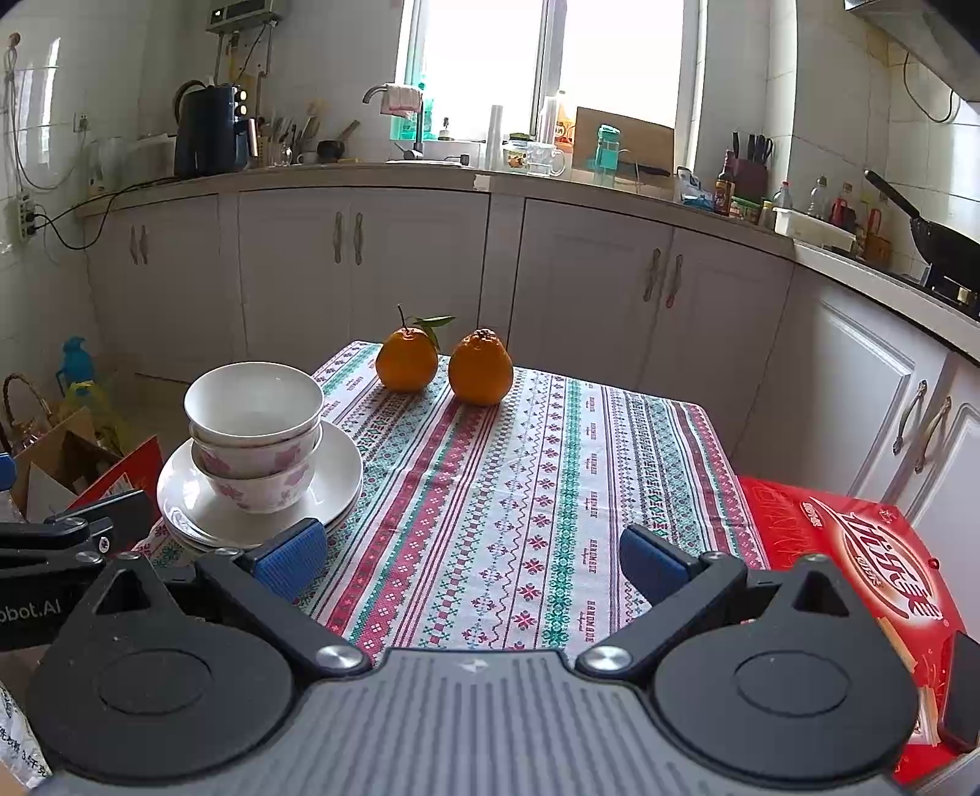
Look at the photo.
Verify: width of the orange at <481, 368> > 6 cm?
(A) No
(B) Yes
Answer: (B)
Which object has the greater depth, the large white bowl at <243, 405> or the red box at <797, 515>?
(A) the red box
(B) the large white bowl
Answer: (A)
